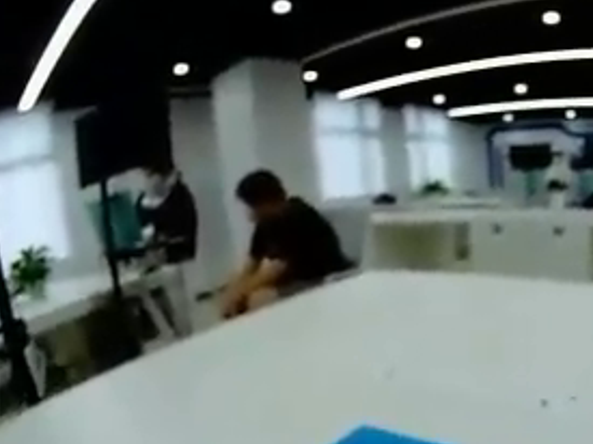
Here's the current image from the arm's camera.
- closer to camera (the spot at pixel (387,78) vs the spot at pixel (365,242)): the spot at pixel (365,242)
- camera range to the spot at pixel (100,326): 2.5 metres
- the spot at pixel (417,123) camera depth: 5.8 metres
